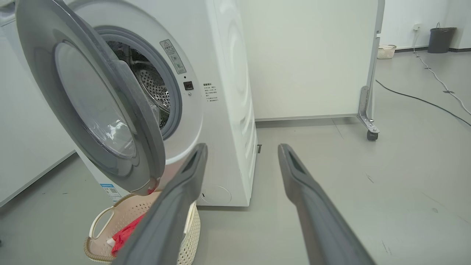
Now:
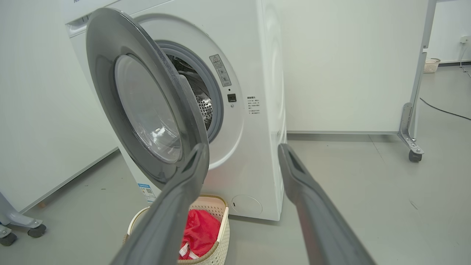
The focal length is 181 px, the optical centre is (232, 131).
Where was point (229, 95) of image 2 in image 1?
[185, 83]
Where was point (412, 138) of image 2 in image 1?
[369, 119]
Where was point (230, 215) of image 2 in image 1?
[199, 206]
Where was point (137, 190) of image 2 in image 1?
[101, 191]
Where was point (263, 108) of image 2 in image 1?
[221, 95]
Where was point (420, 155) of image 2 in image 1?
[376, 134]
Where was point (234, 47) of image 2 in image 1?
[185, 31]
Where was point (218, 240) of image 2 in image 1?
[185, 232]
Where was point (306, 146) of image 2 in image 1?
[275, 133]
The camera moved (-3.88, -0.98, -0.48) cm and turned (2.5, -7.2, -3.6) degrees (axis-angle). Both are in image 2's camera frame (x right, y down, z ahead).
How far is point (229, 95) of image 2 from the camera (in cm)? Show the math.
Match in image 1: (185, 83)
Lens distortion: small
Corrected for the turn = (185, 83) rotated by (-2.5, 7.2, 3.6) degrees = (212, 90)
Parallax in x = 212 - 229 = -17 px
Pixels from centre = 212 - 232 = -20 px
Depth = (focal length · move right - pixels from centre · move ahead) / parallax = (181 · (-3.88) - (-20) · (-0.48)) / (-17) = (-702.28 - 9.6) / (-17) = -711.88 / (-17) = 41.9 cm
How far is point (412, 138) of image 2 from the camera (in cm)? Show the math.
Match in image 1: (369, 119)
Lens distortion: too large to triangulate
Estimated depth ≈ 76.6 cm
